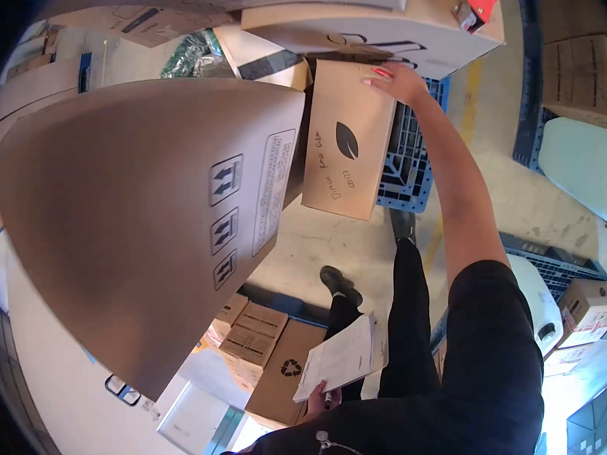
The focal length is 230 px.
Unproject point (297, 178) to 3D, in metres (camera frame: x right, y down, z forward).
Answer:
(-0.019, -0.142, 0.674)

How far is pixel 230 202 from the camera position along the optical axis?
247mm

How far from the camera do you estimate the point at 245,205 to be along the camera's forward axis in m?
0.285

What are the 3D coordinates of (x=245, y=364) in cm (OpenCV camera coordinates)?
(-29.5, 66.4, 97.2)

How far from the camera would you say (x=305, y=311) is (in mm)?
1332

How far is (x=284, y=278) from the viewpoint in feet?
4.469

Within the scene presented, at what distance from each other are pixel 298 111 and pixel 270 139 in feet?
0.263

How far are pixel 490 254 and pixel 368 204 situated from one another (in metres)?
0.364

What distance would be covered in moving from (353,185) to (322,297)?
3.124ft

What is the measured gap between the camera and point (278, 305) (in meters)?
1.377

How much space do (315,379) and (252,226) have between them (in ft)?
1.673

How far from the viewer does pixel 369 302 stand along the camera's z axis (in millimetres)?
1106

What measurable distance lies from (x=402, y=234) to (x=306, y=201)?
0.514 metres

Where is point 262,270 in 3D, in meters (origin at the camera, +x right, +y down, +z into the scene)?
(-0.253, 0.262, 1.397)

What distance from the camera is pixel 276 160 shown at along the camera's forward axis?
1.032 feet

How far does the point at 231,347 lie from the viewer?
1007 millimetres

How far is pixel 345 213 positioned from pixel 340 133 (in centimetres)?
19.5

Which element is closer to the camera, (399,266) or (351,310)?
(399,266)

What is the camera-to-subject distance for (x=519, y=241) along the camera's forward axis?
0.703 meters
